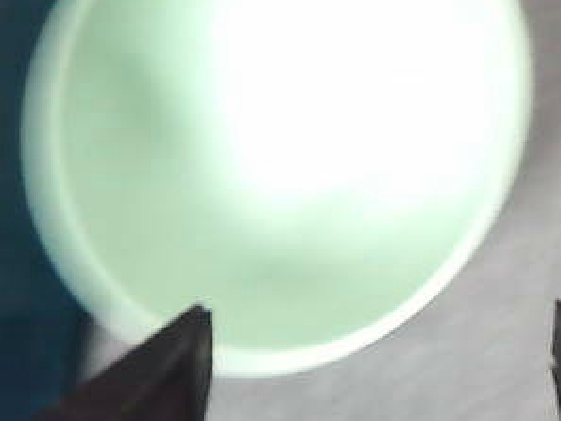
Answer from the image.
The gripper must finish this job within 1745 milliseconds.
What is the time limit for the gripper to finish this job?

1745 milliseconds

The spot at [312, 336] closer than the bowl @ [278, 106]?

Yes

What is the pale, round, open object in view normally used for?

Holding food

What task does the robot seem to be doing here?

The gripper seems to be reaching for or handling a pale green bowl.

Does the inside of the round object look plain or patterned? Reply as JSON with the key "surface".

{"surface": "plain"}

